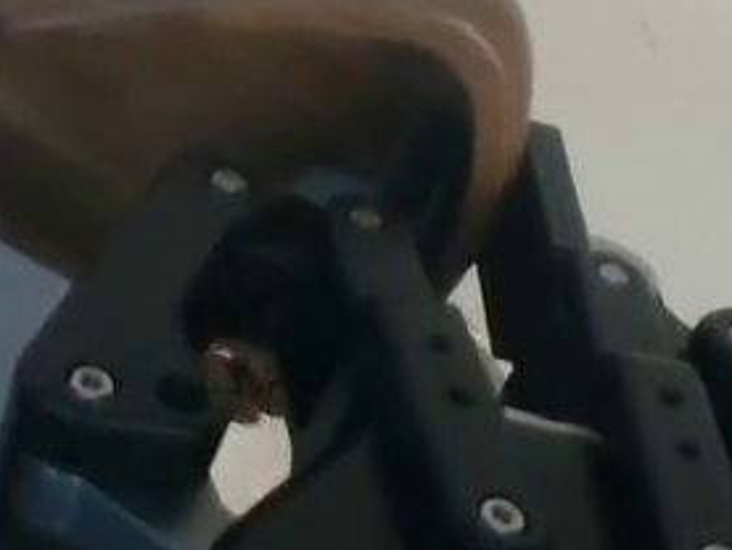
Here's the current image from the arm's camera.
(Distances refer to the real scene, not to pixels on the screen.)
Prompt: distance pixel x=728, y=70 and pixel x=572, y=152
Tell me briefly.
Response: roughly 0.039 meters

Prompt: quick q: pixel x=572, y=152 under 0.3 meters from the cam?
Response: no

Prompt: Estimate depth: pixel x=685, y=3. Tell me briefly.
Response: 0.362 meters from the camera.

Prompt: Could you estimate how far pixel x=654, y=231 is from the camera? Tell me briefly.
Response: About 0.408 meters.

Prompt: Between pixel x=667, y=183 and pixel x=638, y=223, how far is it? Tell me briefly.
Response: Just about 0.012 meters.

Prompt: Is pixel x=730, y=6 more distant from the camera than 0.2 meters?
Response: yes

